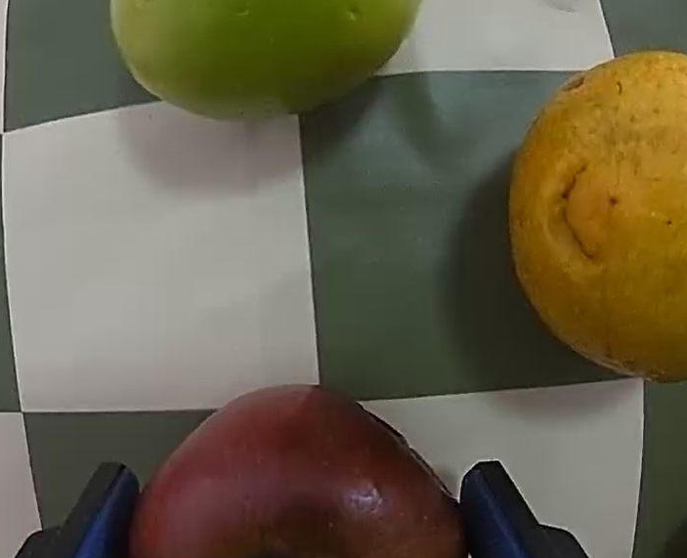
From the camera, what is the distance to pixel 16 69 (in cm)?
13.5

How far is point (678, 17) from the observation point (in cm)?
12.8

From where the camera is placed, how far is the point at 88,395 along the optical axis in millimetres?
134

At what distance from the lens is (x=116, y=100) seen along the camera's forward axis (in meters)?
0.134

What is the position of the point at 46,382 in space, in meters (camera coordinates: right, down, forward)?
(-0.074, 0.025, 0.135)

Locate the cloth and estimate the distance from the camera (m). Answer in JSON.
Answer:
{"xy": [146, 255], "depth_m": 0.134}

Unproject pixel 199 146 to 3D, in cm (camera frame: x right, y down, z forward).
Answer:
(-3.3, -3.1, 13.3)

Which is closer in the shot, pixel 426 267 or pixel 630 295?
pixel 630 295

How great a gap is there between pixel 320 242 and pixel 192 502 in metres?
0.067

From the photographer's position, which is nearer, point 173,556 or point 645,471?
point 173,556

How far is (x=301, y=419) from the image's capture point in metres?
0.090

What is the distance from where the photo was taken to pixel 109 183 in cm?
13.4

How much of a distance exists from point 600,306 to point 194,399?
0.299ft

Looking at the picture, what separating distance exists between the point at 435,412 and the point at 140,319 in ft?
0.234

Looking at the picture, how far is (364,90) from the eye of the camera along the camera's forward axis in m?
0.132

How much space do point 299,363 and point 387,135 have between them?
0.055 m

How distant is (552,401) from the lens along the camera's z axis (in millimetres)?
130
